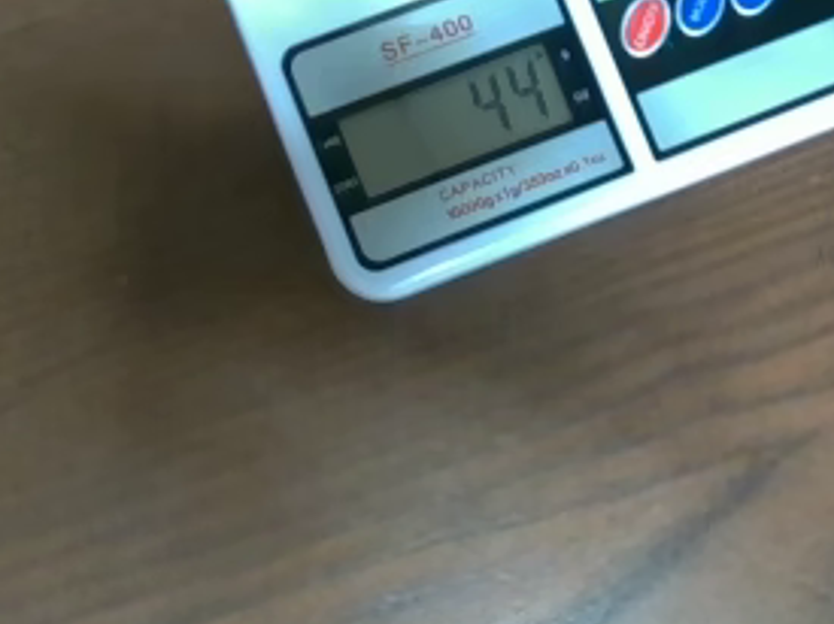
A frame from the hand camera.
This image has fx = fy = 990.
[request] Guess the length of the display at x=495, y=104. I need it in cm.
[reply] 5
[request] Estimate the distance between the camera and the scale. I need it in cm.
[reply] 23
[request] 5cm: is the display at x=495, y=104 wider than that?
[reply] no
